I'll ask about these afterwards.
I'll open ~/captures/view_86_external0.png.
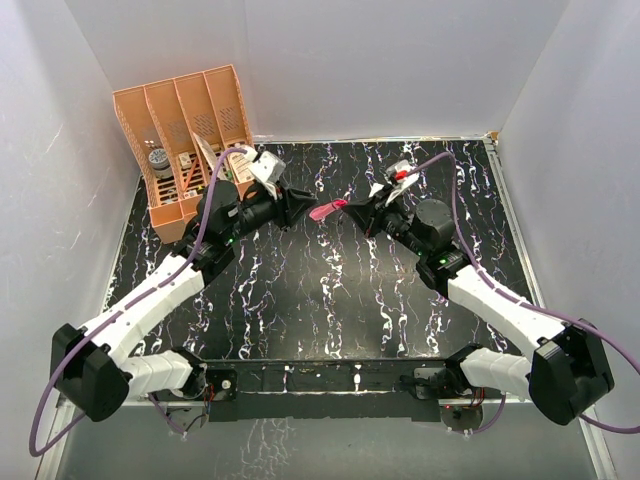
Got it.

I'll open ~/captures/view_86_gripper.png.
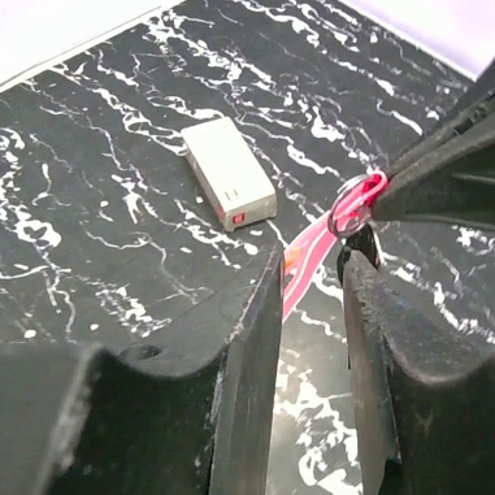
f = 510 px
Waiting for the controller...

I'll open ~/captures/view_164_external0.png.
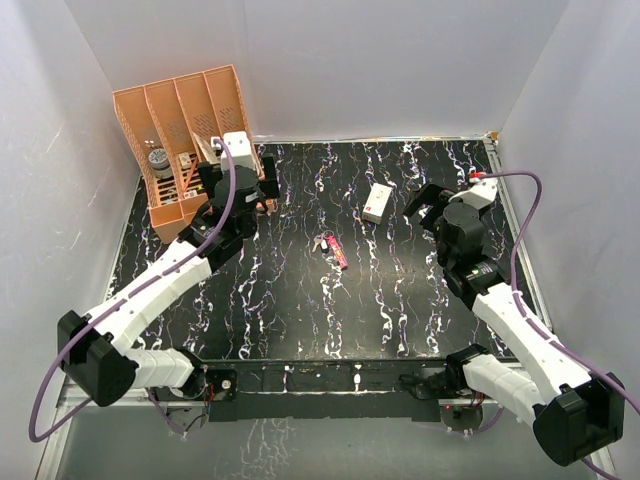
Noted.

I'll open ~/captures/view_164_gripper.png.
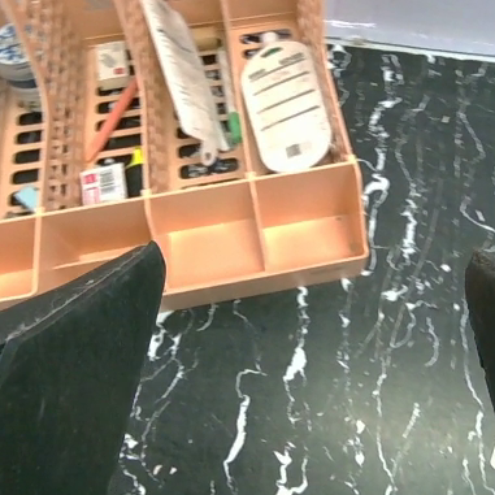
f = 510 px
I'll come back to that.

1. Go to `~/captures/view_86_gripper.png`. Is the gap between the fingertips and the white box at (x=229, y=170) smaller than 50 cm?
yes
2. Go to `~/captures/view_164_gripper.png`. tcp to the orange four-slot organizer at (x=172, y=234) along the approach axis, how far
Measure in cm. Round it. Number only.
17
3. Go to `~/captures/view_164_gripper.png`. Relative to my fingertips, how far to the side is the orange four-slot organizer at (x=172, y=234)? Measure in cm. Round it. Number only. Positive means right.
-12
